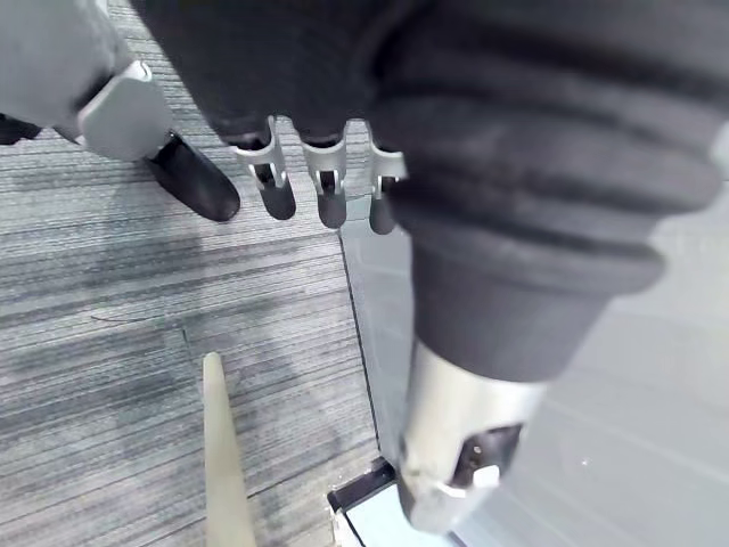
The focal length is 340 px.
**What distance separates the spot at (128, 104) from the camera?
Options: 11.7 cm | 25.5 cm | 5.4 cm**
25.5 cm

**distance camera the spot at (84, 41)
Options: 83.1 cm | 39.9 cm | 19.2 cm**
19.2 cm

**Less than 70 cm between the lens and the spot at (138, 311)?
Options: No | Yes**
Yes

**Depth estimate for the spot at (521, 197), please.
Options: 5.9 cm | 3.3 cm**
3.3 cm

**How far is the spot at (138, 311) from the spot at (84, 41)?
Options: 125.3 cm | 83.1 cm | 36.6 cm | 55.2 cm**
36.6 cm

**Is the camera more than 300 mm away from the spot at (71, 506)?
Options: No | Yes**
Yes

